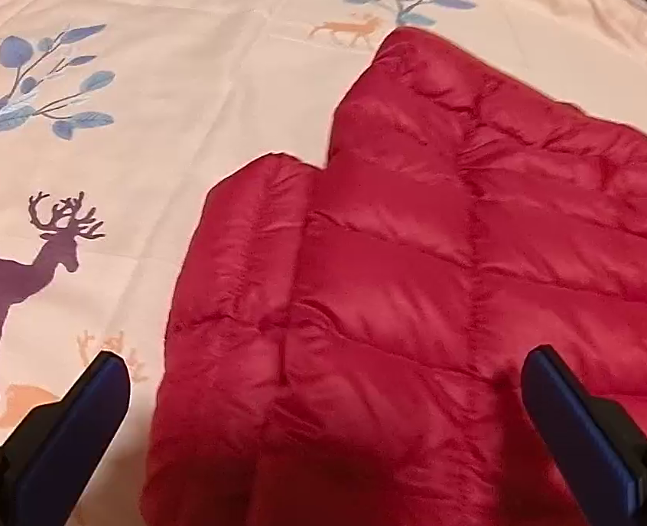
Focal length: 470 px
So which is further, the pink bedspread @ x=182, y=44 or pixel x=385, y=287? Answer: That's the pink bedspread @ x=182, y=44.
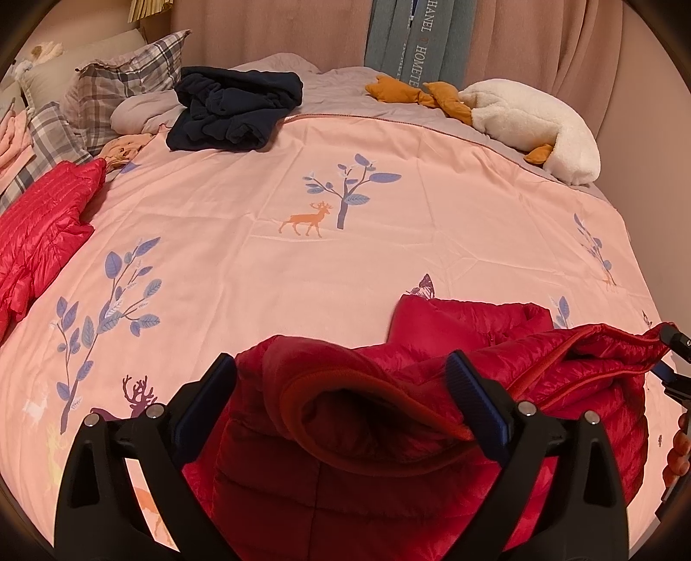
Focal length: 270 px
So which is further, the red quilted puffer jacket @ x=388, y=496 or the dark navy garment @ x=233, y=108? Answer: That's the dark navy garment.
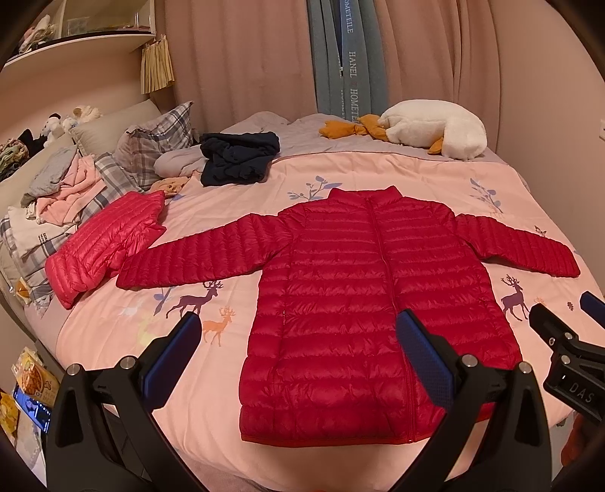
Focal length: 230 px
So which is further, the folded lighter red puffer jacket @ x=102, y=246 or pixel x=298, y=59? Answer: That's pixel x=298, y=59.
